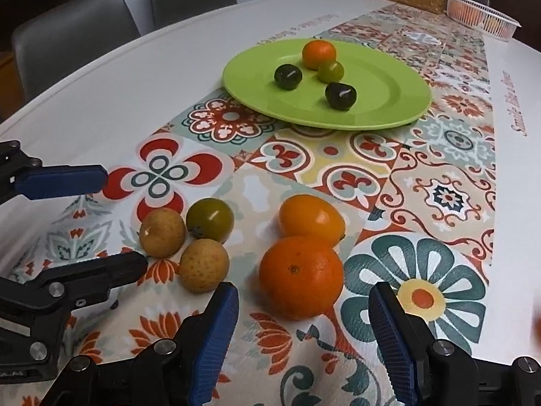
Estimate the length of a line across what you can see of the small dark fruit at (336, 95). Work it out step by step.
Physical size ≈ 2.8 cm
Edge pixels: (324, 92), (355, 100)
Size in the image = sqrt((355 - 324)^2 + (100 - 92)^2) = 32 px
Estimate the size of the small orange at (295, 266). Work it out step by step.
Physical size ≈ 3.9 cm
Edge pixels: (278, 240), (325, 311)
Size in the image = sqrt((325 - 278)^2 + (311 - 240)^2) = 85 px
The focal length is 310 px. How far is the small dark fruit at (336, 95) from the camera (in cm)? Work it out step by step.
Distance = focal length * physical size / size in the image = 310 * 2.8 / 32 = 27.1 cm
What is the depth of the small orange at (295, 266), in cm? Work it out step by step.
Distance = focal length * physical size / size in the image = 310 * 3.9 / 85 = 14.2 cm
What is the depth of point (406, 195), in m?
0.209
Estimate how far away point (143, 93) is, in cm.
29.5
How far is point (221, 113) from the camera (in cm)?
26.8
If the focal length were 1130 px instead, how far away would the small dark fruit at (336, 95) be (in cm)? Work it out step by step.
Distance = focal length * physical size / size in the image = 1130 * 2.8 / 32 = 98.9 cm
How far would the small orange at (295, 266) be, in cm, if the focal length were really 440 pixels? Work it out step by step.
Distance = focal length * physical size / size in the image = 440 * 3.9 / 85 = 20.2 cm
